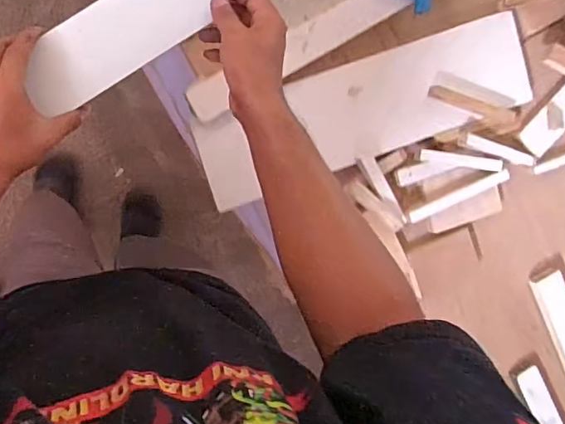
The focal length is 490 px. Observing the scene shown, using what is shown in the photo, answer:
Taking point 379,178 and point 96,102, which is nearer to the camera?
point 379,178

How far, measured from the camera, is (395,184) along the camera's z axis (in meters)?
0.82

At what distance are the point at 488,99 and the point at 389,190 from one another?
0.719 ft

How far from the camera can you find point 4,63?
41.8cm

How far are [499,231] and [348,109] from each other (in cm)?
32.5

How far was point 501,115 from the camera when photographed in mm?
858

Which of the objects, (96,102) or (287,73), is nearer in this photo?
(287,73)

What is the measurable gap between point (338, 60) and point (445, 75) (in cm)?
18.5

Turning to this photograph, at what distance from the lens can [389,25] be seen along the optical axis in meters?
0.77

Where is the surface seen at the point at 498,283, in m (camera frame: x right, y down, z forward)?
(0.337, 0.113, 0.901)

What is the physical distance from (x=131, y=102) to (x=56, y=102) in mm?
918

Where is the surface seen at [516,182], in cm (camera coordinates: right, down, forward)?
(36.7, -5.3, 90.1)

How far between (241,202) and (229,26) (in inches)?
11.62

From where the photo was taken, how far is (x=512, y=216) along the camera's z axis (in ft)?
2.95

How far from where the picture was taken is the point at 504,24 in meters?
0.85

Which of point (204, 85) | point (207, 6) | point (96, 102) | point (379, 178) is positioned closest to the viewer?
point (207, 6)

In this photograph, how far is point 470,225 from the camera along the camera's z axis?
0.87 metres

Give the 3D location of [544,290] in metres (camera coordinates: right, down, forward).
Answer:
(0.418, 0.127, 0.935)

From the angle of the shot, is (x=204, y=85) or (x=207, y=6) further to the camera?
(x=204, y=85)

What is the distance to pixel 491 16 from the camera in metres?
0.85

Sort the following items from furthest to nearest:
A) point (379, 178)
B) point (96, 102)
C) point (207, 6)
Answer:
1. point (96, 102)
2. point (379, 178)
3. point (207, 6)

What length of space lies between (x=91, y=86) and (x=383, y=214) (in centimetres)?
49.0

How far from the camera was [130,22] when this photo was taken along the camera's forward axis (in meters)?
0.48
